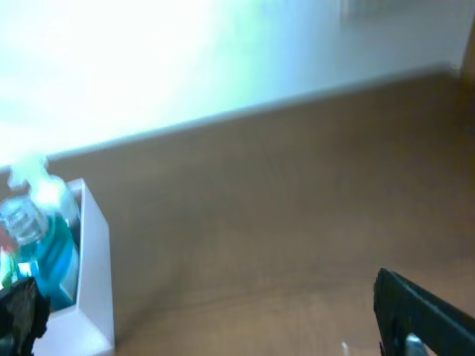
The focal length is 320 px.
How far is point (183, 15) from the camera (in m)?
0.551
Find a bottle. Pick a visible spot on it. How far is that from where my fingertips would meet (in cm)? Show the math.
Where the fingertips would meet: at (193, 295), depth ≈ 9.5 cm
Bottle: at (46, 256), depth ≈ 28.5 cm
Ahead = object depth - fingertip depth = 28.5 - 9.5 = 19.0 cm
Right of the fingertips ≈ -13.2 cm
Down from the fingertips ≈ 3.6 cm
Straight-line distance = sqrt(ahead^2 + right^2 + down^2) = sqrt(19.0^2 + (-13.2)^2 + 3.6^2) = 23.4 cm
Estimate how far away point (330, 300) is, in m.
0.331
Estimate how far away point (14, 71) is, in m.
0.576
